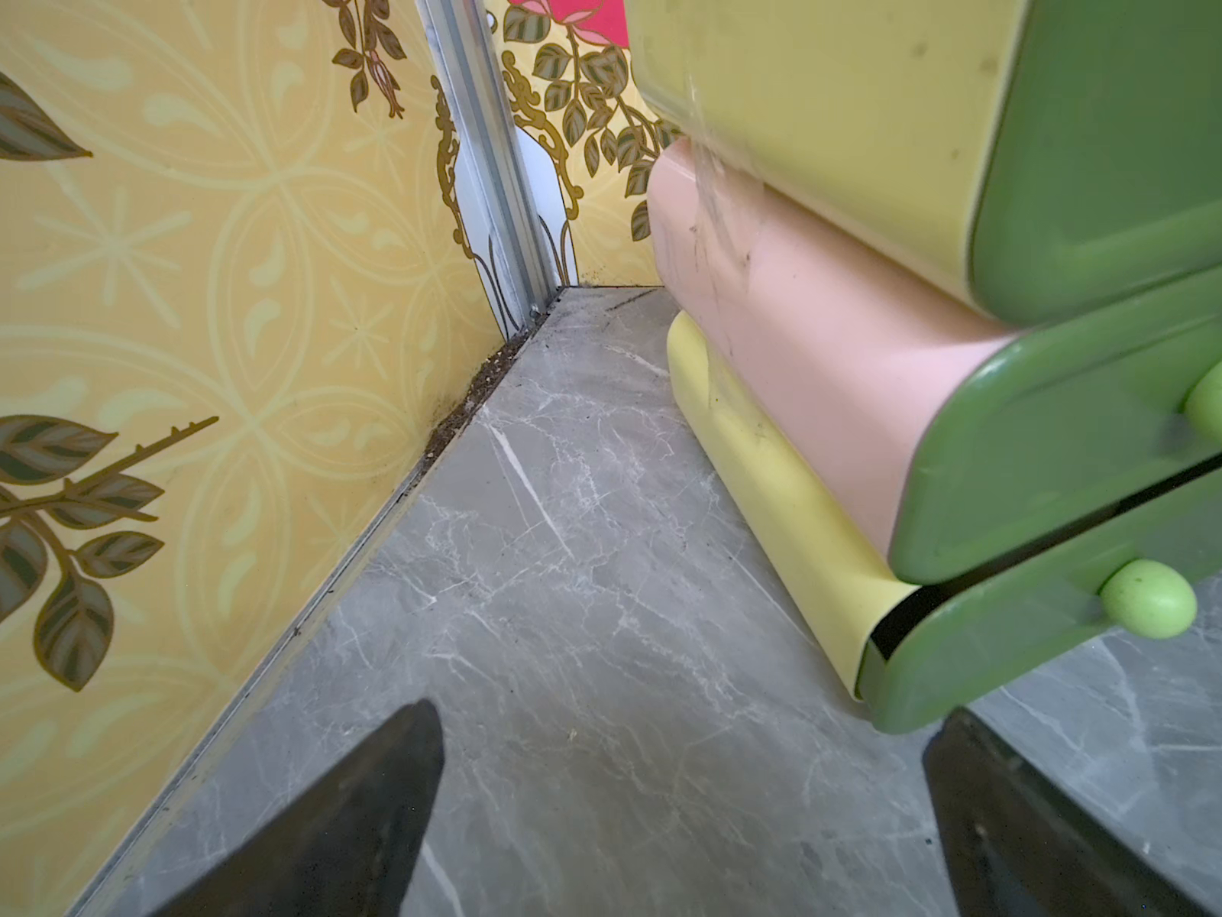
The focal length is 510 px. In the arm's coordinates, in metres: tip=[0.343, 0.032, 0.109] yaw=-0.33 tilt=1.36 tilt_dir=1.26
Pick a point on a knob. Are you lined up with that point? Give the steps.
Knob: pixel (1146, 597)
Going straight down, the gripper lands at: (708, 894)
Gap right in the image ≈ 0.146 m
Gap up in the image ≈ 0.057 m
Image right, in the arm's axes = (cos(yaw), sin(yaw)) = (cos(-0.33), sin(-0.33)) = (0.946, -0.324)
Image up, in the arm's axes = (-sin(yaw), cos(yaw)) = (0.324, 0.946)
Move = gap right · image right + gap up · image up = 0.146 · (0.946, -0.324) + 0.057 · (0.324, 0.946) = (0.157, 0.007) m
Goal = tip + move = (0.343, 0.032) + (0.157, 0.007) = (0.500, 0.039) m
Distance to move = √(0.157² + 0.007²) = 0.157 m
Lined up (within 0.02 m)? 0.157 ≥ 0.02, so no
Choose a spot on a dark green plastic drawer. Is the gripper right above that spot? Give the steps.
Dark green plastic drawer: pixel (1029, 613)
Going straight down, the gripper lands at: (708, 894)
Gap right in the image ≈ 0.107 m
Gap up in the image ≈ 0.052 m
Image right, in the arm's axes = (cos(yaw), sin(yaw)) = (cos(-0.33), sin(-0.33)) = (0.946, -0.324)
Image up, in the arm's axes = (-sin(yaw), cos(yaw)) = (0.324, 0.946)
Move = gap right · image right + gap up · image up = 0.107 · (0.946, -0.324) + 0.052 · (0.324, 0.946) = (0.118, 0.015) m
Goal = tip + move = (0.343, 0.032) + (0.118, 0.015) = (0.461, 0.047) m
Distance to move = √(0.118² + 0.015²) = 0.119 m
Lined up (within 0.02 m)? 0.119 ≥ 0.02, so no
